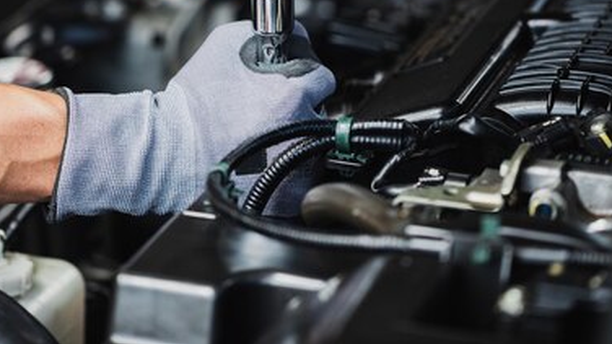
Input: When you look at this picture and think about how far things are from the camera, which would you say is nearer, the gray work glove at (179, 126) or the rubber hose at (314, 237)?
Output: The rubber hose, it seems.
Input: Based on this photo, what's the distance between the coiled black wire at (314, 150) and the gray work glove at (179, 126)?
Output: That's roughly 13.6 centimetres.
